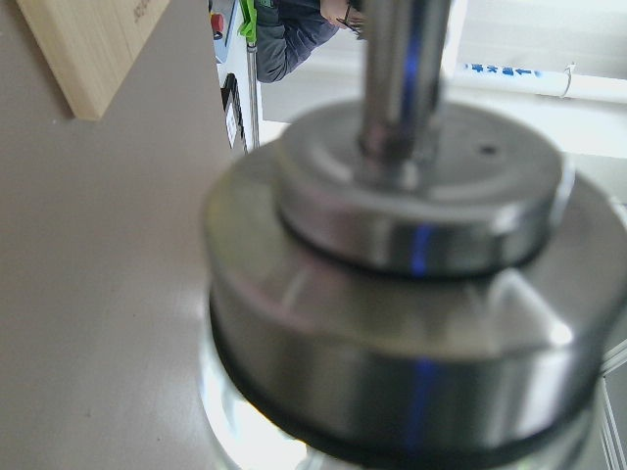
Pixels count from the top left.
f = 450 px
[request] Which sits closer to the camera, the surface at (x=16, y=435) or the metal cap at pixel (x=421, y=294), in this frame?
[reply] The metal cap at pixel (x=421, y=294), I think.
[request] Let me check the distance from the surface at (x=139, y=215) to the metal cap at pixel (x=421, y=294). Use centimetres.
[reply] They're about 35.1 centimetres apart.
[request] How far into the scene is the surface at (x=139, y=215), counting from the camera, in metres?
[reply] Depth: 0.414 metres.
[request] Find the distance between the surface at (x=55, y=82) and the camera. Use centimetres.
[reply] Maybe 27.3 centimetres.
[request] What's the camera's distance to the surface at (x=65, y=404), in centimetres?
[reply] The camera is 32.5 centimetres from the surface at (x=65, y=404).
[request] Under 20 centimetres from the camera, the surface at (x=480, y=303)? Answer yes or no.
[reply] Yes
